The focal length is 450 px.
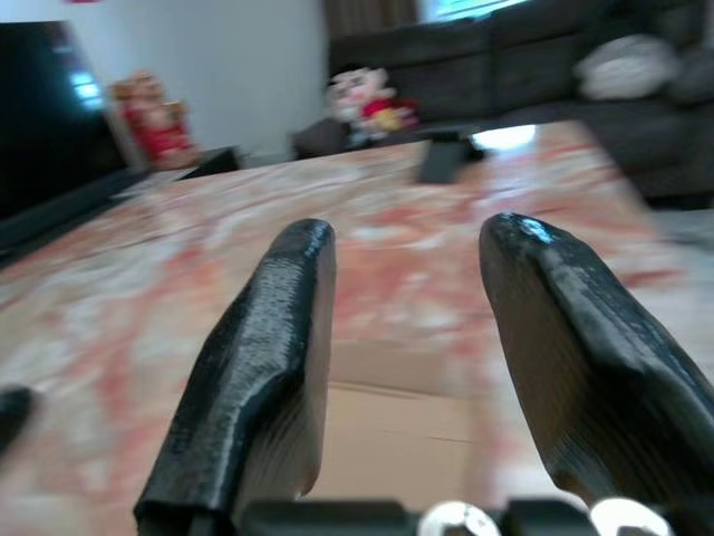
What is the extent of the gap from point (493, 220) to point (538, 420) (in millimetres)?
40

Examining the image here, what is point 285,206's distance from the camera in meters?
0.67

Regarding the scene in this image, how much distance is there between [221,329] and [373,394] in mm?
226

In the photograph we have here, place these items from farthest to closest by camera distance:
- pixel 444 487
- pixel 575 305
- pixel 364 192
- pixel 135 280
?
pixel 364 192, pixel 135 280, pixel 444 487, pixel 575 305

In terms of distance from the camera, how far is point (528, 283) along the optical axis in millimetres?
72

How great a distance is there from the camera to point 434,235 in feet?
1.53

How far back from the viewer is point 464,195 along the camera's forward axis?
1.777ft

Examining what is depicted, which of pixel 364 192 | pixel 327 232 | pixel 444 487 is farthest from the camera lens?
pixel 364 192

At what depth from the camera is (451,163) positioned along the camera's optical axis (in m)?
0.59

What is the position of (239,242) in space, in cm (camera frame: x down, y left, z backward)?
(-2.3, 14.6, -57.0)

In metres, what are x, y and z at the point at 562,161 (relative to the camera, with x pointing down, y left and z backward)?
(-0.126, -0.263, -0.571)

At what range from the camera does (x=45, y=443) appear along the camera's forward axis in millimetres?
318

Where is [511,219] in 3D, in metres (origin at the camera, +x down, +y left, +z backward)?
(-0.008, -0.031, -0.089)

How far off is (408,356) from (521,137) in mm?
522

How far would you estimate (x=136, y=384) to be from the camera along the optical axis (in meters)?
0.35

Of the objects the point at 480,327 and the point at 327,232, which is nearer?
the point at 327,232

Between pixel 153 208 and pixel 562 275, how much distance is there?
905 mm

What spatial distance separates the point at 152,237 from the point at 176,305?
284mm

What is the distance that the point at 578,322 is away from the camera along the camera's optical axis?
60 mm

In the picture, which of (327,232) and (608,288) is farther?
(327,232)

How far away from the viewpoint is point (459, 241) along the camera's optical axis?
1.450 ft

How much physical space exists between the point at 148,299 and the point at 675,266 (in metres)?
0.48

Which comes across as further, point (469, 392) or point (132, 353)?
point (132, 353)
